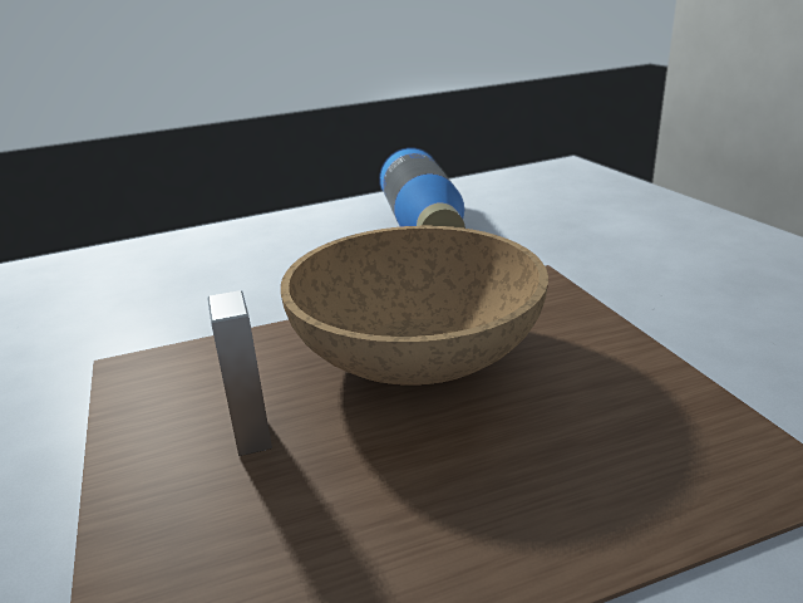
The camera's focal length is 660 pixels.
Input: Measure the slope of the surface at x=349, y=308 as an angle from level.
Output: Roughly 40°
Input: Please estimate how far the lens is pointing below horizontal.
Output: Roughly 27°
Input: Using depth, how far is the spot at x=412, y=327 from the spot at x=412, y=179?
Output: Roughly 15 cm
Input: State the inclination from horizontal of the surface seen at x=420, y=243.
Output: Roughly 79°
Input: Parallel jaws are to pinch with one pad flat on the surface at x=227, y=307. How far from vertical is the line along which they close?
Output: Roughly 0°
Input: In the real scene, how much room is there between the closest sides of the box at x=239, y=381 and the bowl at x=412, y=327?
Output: Roughly 2 cm
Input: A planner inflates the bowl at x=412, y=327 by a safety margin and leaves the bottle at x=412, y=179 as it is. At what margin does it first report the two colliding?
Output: Roughly 5 cm
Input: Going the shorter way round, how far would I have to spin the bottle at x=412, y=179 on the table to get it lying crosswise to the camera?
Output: Roughly 80°
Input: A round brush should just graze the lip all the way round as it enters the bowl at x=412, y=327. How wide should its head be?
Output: Roughly 12 cm
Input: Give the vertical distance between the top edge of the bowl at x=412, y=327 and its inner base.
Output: Roughly 4 cm
